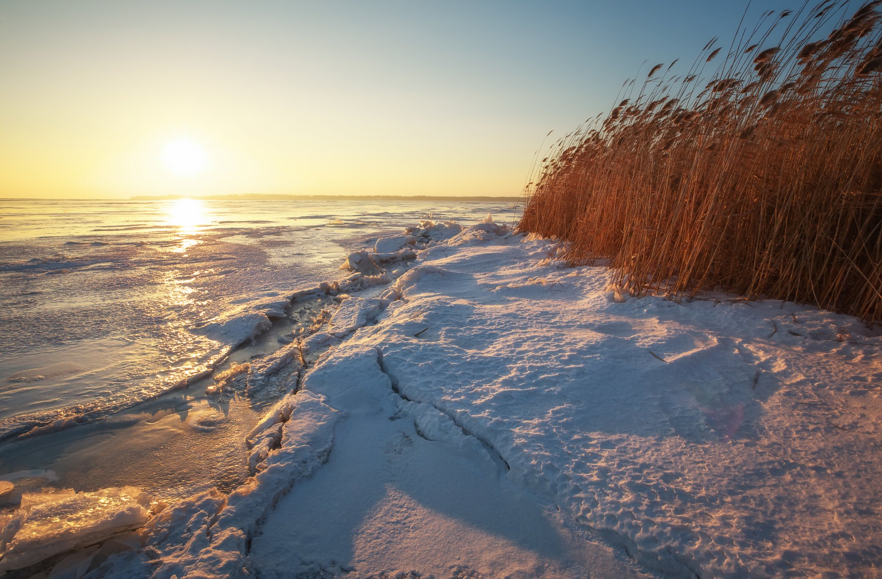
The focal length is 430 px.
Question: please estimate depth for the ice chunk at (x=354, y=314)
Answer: 4.51 m

